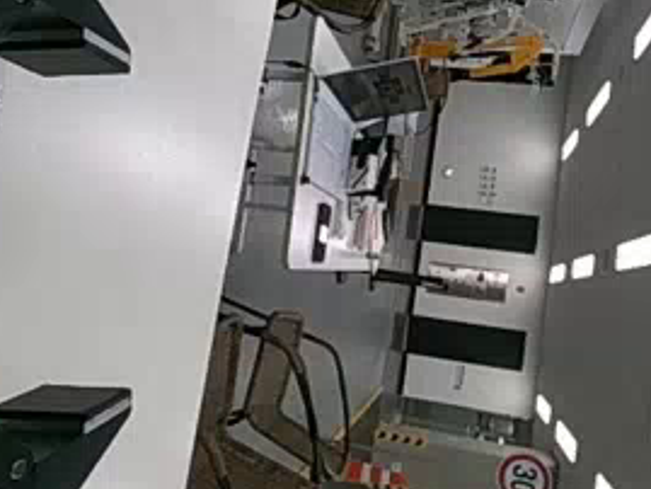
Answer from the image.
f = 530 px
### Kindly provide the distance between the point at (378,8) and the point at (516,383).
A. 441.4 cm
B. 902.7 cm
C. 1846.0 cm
B

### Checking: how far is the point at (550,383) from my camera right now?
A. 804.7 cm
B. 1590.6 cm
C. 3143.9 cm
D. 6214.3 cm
A

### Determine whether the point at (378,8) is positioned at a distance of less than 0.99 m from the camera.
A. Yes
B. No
B

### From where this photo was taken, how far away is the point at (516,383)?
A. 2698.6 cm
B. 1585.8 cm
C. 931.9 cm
C

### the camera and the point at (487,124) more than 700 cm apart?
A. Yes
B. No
A

